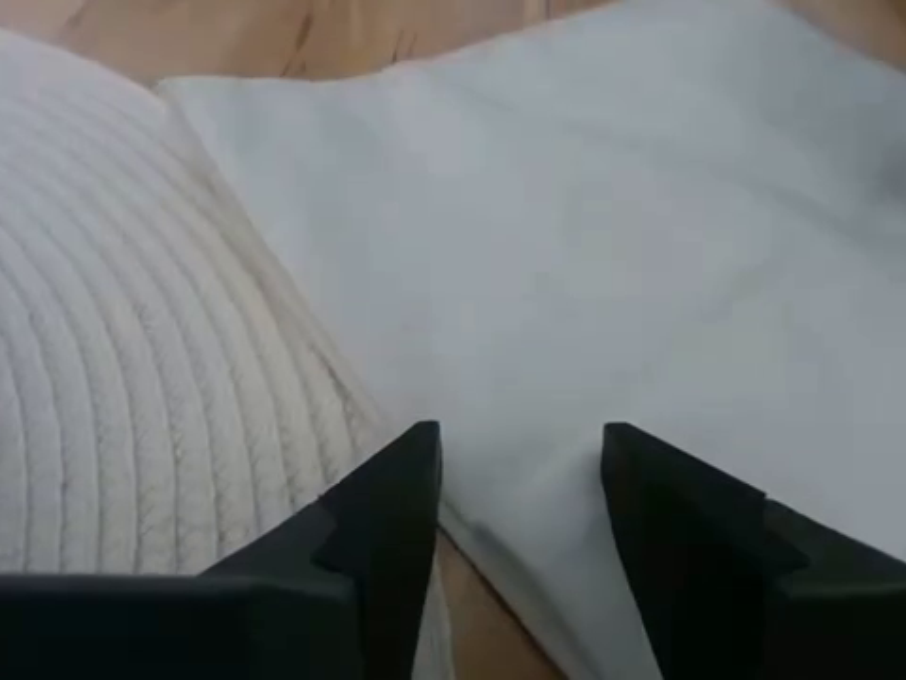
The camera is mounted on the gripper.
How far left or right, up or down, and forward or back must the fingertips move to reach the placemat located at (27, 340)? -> 91 mm to the left, then 18 mm up, then 8 mm forward
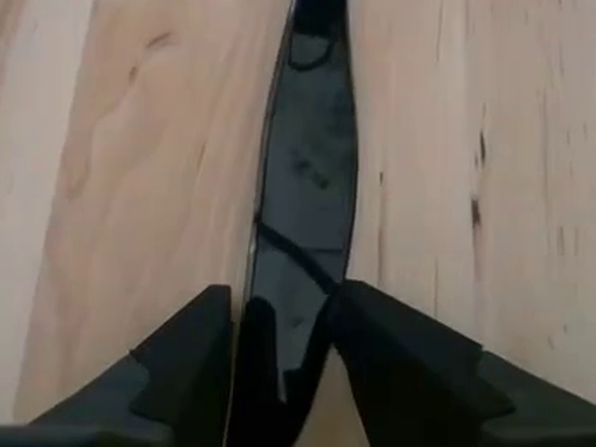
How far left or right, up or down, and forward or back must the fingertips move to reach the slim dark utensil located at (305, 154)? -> 2 mm to the right, then 32 mm up, then 3 mm back
